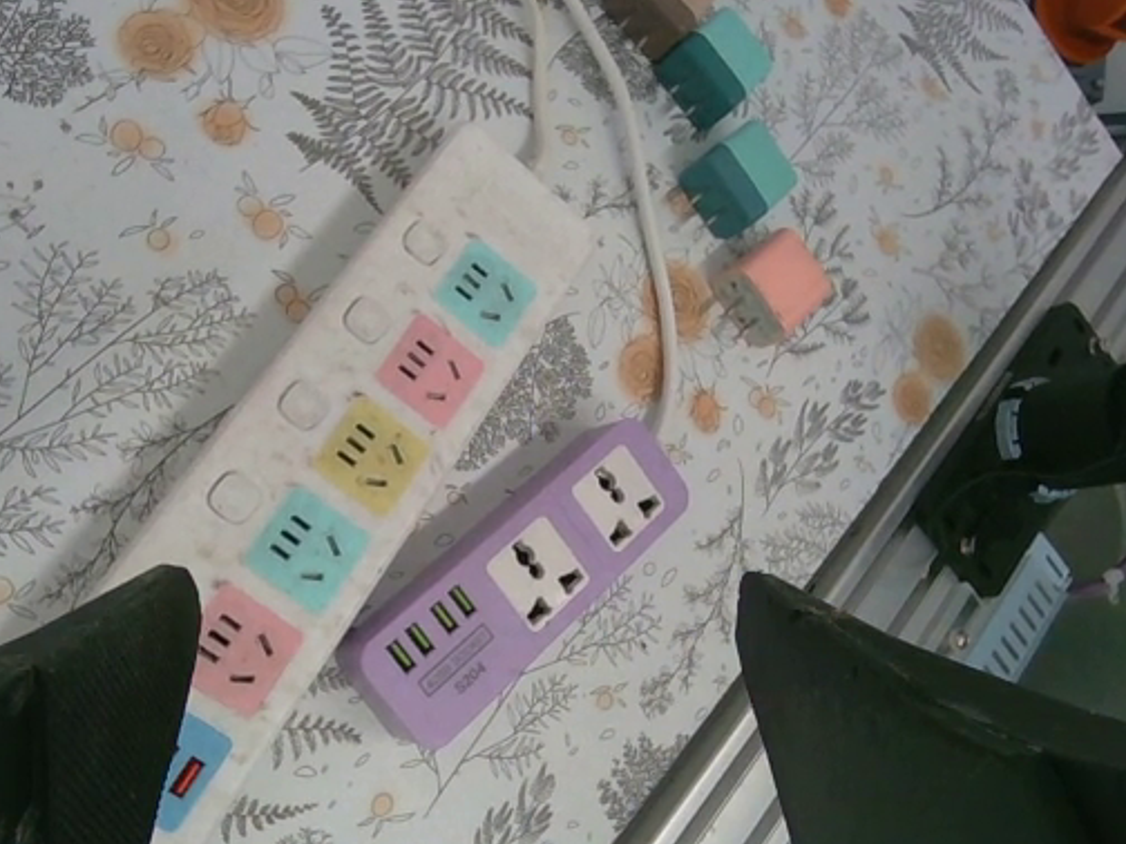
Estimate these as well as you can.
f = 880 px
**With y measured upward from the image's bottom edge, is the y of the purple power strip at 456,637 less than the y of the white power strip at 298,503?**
yes

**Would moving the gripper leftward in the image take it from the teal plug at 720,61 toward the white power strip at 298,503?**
yes

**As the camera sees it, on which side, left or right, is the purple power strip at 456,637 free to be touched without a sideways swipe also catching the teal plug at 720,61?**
left

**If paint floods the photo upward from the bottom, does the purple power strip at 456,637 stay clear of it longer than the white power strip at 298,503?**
no

